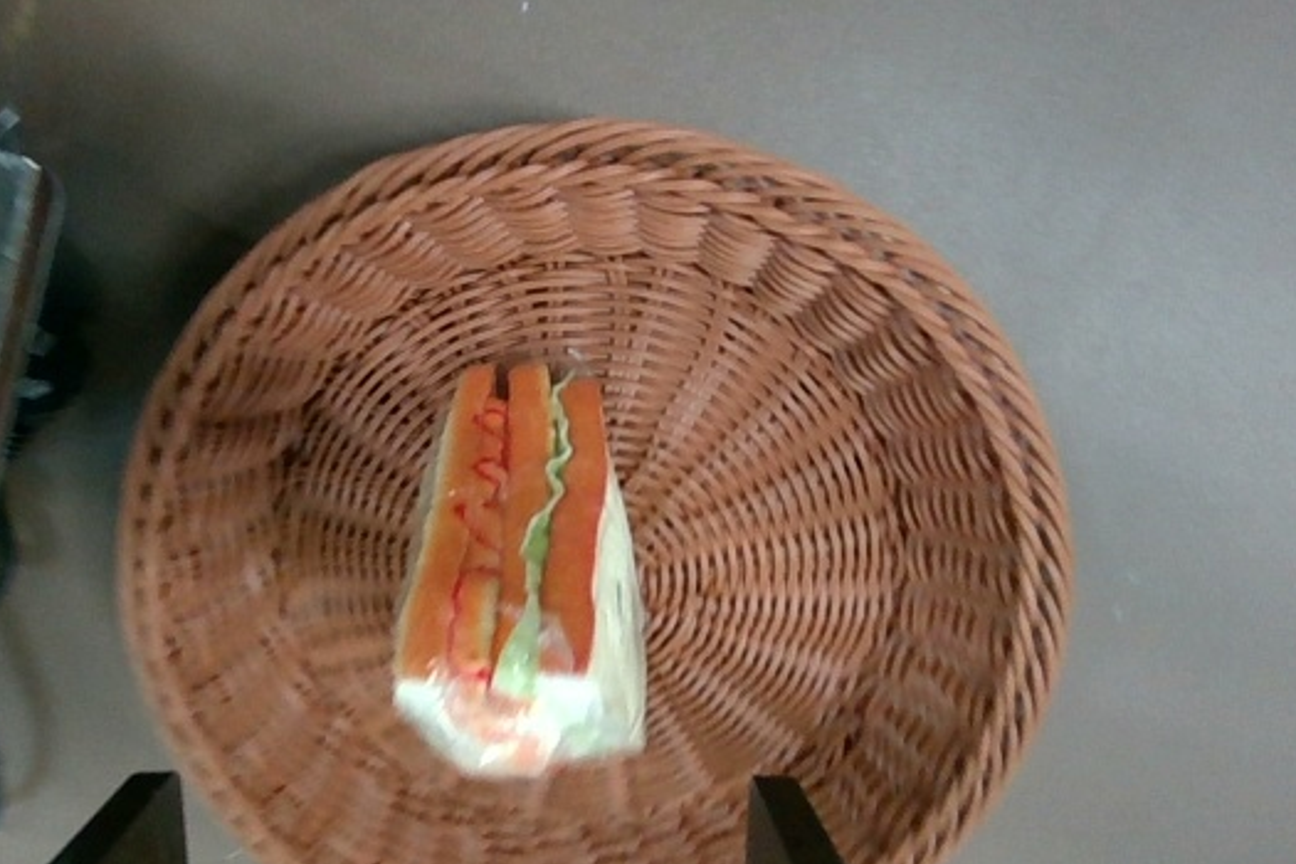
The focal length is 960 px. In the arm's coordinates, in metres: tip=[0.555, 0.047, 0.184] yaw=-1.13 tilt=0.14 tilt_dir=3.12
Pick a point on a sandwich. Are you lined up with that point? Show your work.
Sandwich: at (522, 578)
Where the gripper would land: (506, 633)
Gap right in the picture ≈ 0.003 m
Gap up in the picture ≈ 0.007 m
Picture right, in the arm's axes = (cos(yaw), sin(yaw)) = (cos(-1.13), sin(-1.13)) = (0.427, -0.904)
Picture up, in the arm's axes = (-sin(yaw), cos(yaw)) = (0.904, 0.427)
Move = gap right × picture right + gap up × picture up = 0.003 × (0.427, -0.904) + 0.007 × (0.904, 0.427) = (0.008, 0.000) m
Target = tip + move = (0.555, 0.047) + (0.008, 0.000) = (0.563, 0.047) m
Distance to move = √(0.008² + 0.000²) = 0.008 m
Lined up (within 0.02 m)? 0.008 < 0.02, so yes
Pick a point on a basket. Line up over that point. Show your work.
Basket: at (835, 517)
Where the gripper would land: (506, 633)
Gap right in the picture ≈ 0.101 m
Gap up in the picture ≈ -0.008 m, after correcting for the viewing angle (in raw pixels, the point is above the landing spot)
Picture right, in the arm's axes = (cos(yaw), sin(yaw)) = (cos(-1.13), sin(-1.13)) = (0.427, -0.904)
Picture up, in the arm's axes = (-sin(yaw), cos(yaw)) = (0.904, 0.427)
Move = gap right × picture right + gap up × picture up = 0.101 × (0.427, -0.904) + (-0.008) × (0.904, 0.427) = (0.036, -0.095) m
Target = tip + move = (0.555, 0.047) + (0.036, -0.095) = (0.591, -0.048) m
Distance to move = √(0.036² + (-0.095)²) = 0.102 m
Lined up already (within 0.02 m)? 0.102 ≥ 0.02, so no
